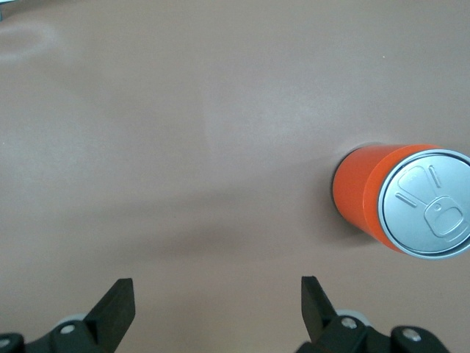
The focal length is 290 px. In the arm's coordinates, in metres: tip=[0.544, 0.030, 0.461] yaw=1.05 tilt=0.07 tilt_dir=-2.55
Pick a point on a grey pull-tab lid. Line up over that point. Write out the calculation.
Grey pull-tab lid: pixel (424, 193)
Going straight down, the gripper lands at: (243, 186)
Offset right in the image ≈ 0.278 m
Offset up in the image ≈ 0.011 m (measured in the arm's xy plane; from this camera angle, the point appears below the landing spot)
Image right, in the arm's axes = (cos(yaw), sin(yaw)) = (cos(1.05), sin(1.05)) = (0.498, 0.867)
Image up, in the arm's axes = (-sin(yaw), cos(yaw)) = (-0.867, 0.498)
Move = offset right × image right + offset up × image up = 0.278 × (0.498, 0.867) + 0.011 × (-0.867, 0.498) = (0.129, 0.247) m
Target = tip + move = (0.544, 0.030) + (0.129, 0.247) = (0.673, 0.277) m
Length of the move = √(0.129² + 0.247²) = 0.279 m
Lined up already (within 0.02 m)? 0.279 ≥ 0.02, so no
